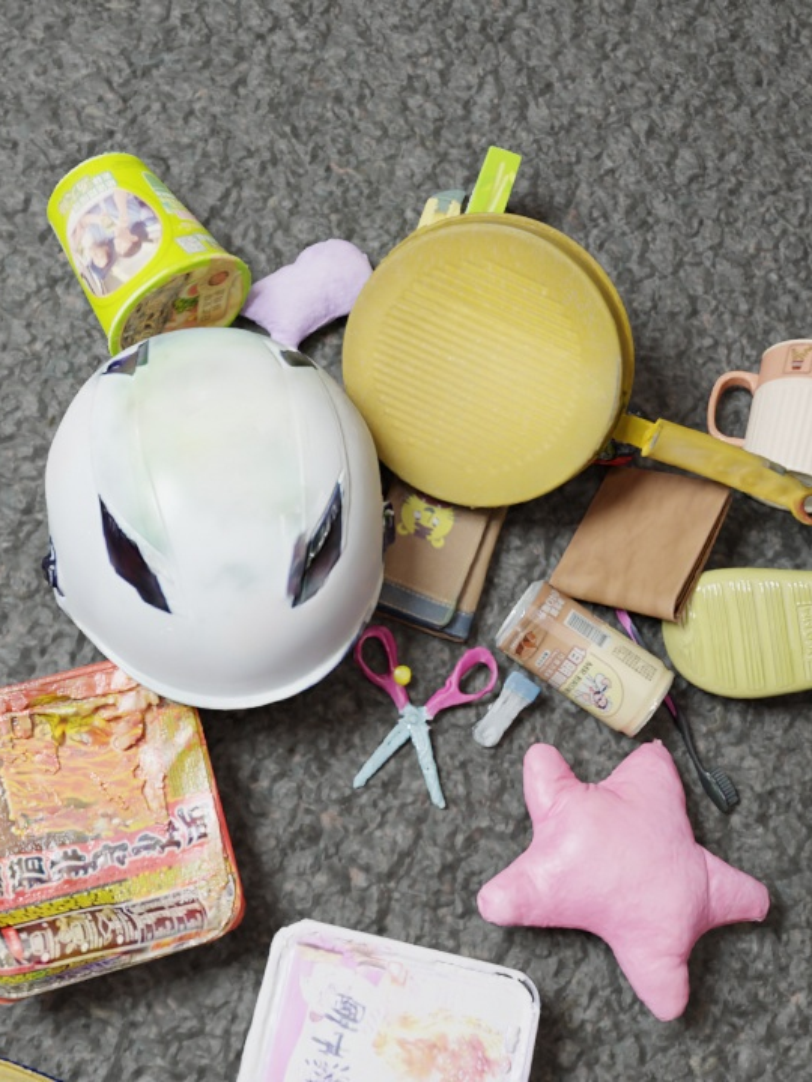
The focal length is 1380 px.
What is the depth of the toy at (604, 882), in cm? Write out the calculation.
Endpoints: (523, 770), (769, 910)
Actual size ≈ 18.8 cm
Apparent size = √((769 − 523)² + (910 − 770)²) = 283 px
Distance from the camera = focal length × actual size / apparent size = 1380 × 18.8 / 283 = 91.7 cm
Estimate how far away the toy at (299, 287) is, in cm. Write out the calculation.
Endpoints: (260, 326), (366, 255)
Actual size ≈ 9.4 cm
Apparent size = √((366 − 260)² + (326 − 255)²) = 128 px
Distance from the camera = focal length × actual size / apparent size = 1380 × 9.4 / 128 = 101.3 cm
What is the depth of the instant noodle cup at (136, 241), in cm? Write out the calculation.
Endpoints: (108, 152), (189, 327)
Actual size ≈ 13.5 cm
Apparent size = √((189 − 108)² + (327 − 152)²) = 193 px
Distance from the camera = focal length × actual size / apparent size = 1380 × 13.5 / 193 = 96.5 cm
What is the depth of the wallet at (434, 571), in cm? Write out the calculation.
Endpoints: (445, 503), (414, 627)
Actual size ≈ 9.1 cm
Apparent size = √((445 − 414)² + (627 − 503)²) = 128 px
Distance from the camera = focal length × actual size / apparent size = 1380 × 9.1 / 128 = 98.1 cm
